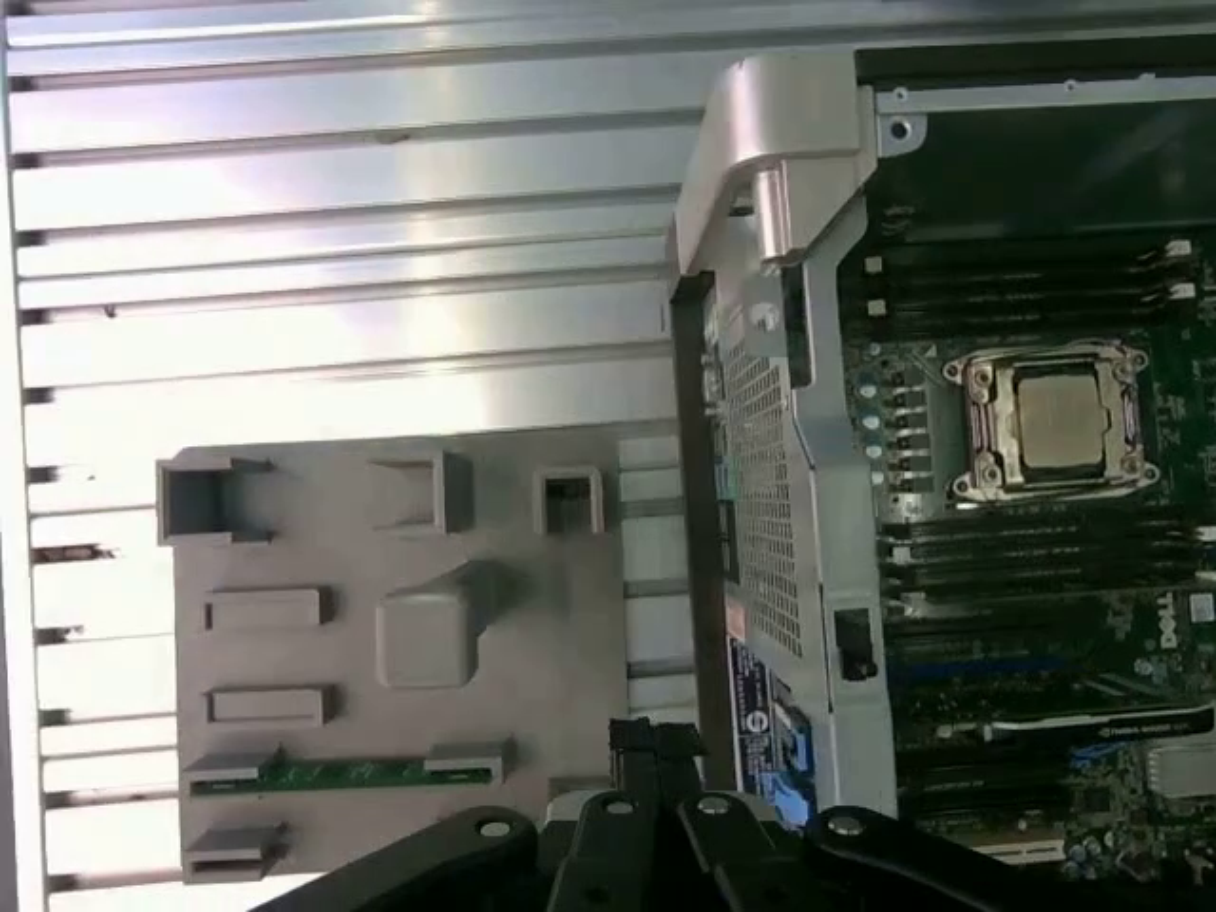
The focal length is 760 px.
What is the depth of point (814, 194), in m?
0.214
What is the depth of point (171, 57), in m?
0.378
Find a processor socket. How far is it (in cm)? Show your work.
Pixel: (1053, 413)
Edges: (969, 429), (1137, 416)
Apparent span = √((1137 − 969)² + (429 − 416)²) = 169 px
Physical span ≈ 8.3 cm
Depth = focal length × physical span / apparent span = 760 × 8.3 / 169 = 37.3 cm
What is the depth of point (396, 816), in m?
0.358
